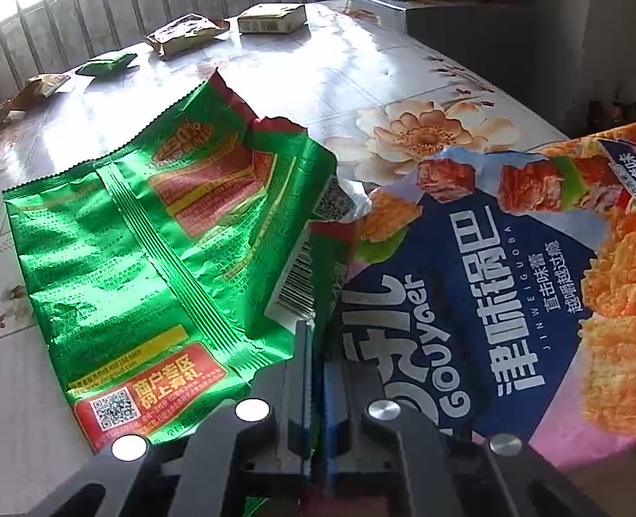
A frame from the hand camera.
The flat box located at (274,19) — depth, in cm? Round it.

About 39 cm.

Judging by depth only, is the crumpled green snack bag located at (157,247) nearer to the viewer than the grey cabinet located at (467,25)? (Y/N)

Y.

Determine whether the floral table located at (373,69) is positioned farther from the camera than the spot at pixel (574,240). (Y/N)

Y.

